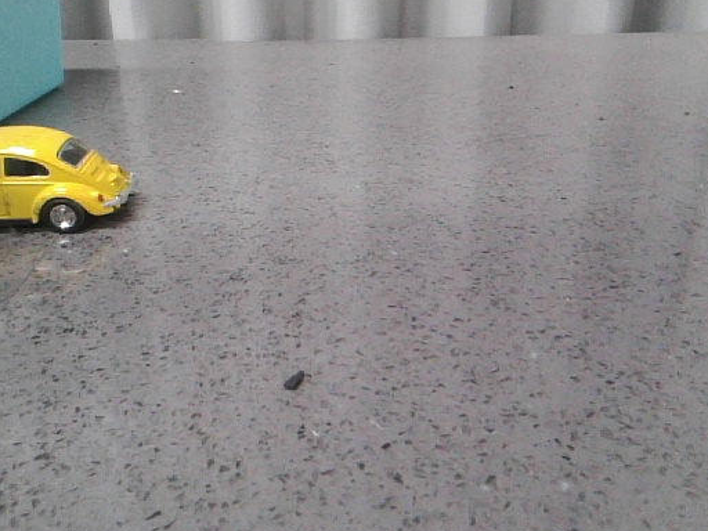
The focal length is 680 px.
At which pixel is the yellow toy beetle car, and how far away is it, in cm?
(10, 173), 30.1 cm
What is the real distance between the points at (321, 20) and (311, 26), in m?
0.015
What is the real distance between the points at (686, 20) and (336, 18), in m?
0.371
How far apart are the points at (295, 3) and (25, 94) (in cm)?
37.1
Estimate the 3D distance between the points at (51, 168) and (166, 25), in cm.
48.5
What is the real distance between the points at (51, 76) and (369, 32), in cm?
33.5
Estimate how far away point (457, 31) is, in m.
0.719
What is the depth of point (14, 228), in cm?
30.6
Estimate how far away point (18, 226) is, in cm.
30.6
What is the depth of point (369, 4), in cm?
71.0
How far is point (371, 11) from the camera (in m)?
0.713
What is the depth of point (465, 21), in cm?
71.3
